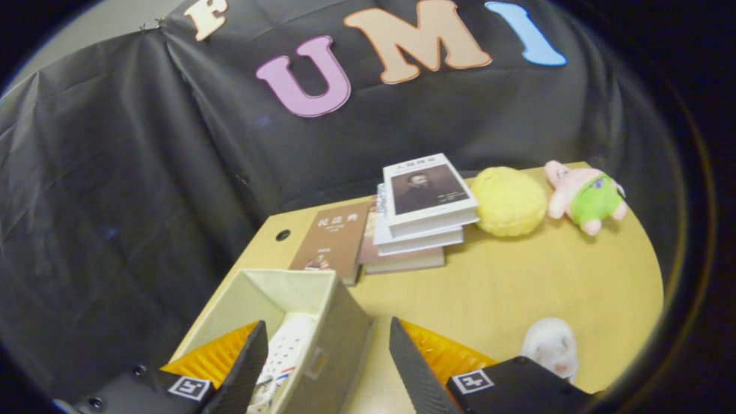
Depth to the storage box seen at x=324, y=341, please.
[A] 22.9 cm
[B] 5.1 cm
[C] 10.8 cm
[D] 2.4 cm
A
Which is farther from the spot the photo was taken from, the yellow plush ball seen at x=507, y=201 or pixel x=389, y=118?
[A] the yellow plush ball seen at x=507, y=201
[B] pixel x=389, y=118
B
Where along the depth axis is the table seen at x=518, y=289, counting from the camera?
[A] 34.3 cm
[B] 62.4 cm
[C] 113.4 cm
A
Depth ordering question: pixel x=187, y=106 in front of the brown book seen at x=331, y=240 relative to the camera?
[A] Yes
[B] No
B
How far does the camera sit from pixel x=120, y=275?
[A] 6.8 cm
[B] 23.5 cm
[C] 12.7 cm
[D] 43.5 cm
D
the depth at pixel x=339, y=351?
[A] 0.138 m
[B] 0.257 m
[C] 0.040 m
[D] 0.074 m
B
